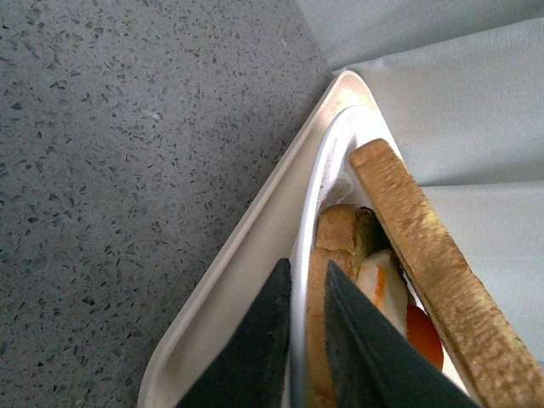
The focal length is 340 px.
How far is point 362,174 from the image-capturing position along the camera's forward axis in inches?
5.29

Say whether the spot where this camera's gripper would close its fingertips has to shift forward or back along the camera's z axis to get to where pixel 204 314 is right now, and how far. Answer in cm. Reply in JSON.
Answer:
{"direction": "forward", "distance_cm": 2.8}

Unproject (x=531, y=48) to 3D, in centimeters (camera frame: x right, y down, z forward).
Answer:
(14.9, -9.2, 19.3)

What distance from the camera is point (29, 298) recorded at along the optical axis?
0.09m

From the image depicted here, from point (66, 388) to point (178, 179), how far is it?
78mm

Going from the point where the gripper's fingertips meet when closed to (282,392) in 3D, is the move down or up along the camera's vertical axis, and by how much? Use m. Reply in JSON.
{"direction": "down", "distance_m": 0.019}

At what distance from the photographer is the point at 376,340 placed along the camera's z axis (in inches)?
2.68

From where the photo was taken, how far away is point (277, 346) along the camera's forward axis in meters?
0.07

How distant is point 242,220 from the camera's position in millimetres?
150

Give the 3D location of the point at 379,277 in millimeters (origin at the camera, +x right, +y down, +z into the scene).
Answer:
(38, 24, 120)

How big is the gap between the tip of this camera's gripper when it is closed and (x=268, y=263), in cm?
6.7

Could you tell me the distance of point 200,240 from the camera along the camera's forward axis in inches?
5.52

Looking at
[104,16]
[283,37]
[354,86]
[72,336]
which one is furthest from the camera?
[354,86]

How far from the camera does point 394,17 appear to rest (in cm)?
22.2

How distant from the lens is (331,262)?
99mm

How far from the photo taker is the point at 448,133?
0.864 feet

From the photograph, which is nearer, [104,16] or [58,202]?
[58,202]

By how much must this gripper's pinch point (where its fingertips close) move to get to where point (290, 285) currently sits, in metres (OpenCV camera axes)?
(-0.006, 0.001, -0.015)

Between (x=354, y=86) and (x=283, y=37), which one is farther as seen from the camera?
(x=354, y=86)

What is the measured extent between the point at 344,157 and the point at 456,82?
0.14 m

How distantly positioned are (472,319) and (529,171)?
8.94 inches

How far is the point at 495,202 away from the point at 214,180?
0.25m

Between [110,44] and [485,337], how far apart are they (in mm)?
156

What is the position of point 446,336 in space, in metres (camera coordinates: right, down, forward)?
(0.052, 0.037, 0.099)

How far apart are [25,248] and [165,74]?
85 millimetres

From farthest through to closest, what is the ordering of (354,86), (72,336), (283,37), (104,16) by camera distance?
(354,86), (283,37), (104,16), (72,336)

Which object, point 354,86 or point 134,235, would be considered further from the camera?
point 354,86
